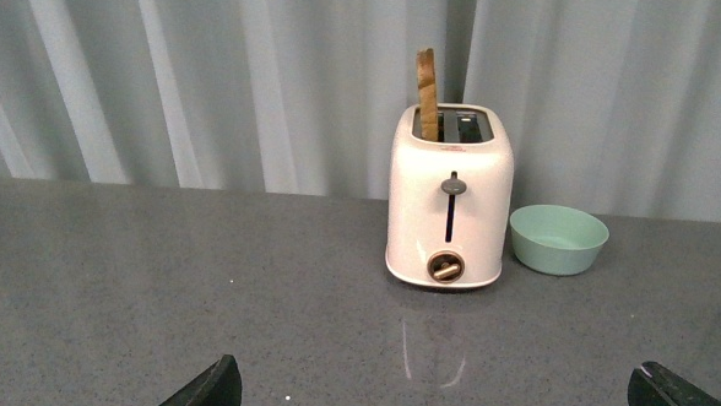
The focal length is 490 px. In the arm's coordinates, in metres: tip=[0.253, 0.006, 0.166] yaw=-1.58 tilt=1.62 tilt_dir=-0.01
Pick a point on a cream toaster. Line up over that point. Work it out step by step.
Cream toaster: at (451, 183)
Going straight down, the gripper lands: below the picture
Gap right in the picture ≈ 0.056 m
Gap up in the picture ≈ 0.374 m
Picture right, in the arm's axes = (cos(yaw), sin(yaw)) = (cos(-1.58), sin(-1.58)) = (-0.009, -1.000)
Picture up, in the arm's axes = (-sin(yaw), cos(yaw)) = (1.000, -0.009)
Move = gap right * picture right + gap up * picture up = 0.056 * (-0.009, -1.000) + 0.374 * (1.000, -0.009) = (0.373, -0.059) m
Target = tip + move = (0.253, 0.006) + (0.373, -0.059) = (0.626, -0.053) m
Distance to move = sqrt(0.373^2 + (-0.059)^2) = 0.378 m
Already lined up (within 0.02 m)? 0.378 >= 0.02, so no
